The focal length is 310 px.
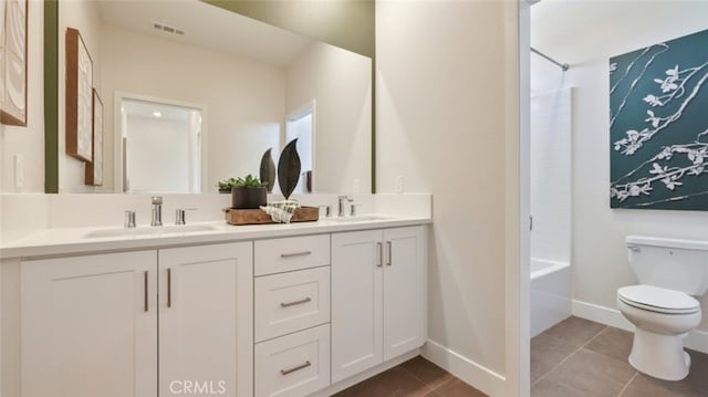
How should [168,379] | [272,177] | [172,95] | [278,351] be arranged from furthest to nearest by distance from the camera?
[272,177]
[172,95]
[278,351]
[168,379]

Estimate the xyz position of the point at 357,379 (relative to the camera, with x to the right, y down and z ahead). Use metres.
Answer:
(0.02, 0.98, 1.66)

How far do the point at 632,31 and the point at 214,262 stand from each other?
126 inches

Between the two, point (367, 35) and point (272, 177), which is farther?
point (367, 35)

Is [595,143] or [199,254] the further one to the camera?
[595,143]

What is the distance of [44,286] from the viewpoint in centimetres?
90

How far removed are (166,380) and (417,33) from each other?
2.20 m

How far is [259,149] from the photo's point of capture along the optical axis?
1.88m

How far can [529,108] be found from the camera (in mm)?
1494

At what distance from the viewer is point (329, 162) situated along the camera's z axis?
220 centimetres

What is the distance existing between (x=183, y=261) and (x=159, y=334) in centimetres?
26

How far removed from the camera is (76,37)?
53.1 inches

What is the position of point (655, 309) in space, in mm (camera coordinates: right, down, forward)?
(1677, 615, 1706)

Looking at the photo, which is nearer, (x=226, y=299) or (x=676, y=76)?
(x=226, y=299)

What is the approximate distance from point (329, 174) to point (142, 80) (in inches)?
46.3

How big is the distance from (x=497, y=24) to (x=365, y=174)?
47.4 inches

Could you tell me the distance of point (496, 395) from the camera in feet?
5.01

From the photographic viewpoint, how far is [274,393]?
1.32m

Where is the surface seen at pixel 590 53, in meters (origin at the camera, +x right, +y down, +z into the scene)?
(1.91, -1.17, 2.48)

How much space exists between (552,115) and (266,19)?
7.99 ft

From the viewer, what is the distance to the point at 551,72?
269cm

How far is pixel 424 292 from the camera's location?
188cm

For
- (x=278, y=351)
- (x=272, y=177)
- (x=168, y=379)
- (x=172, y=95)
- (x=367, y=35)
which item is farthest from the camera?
(x=367, y=35)
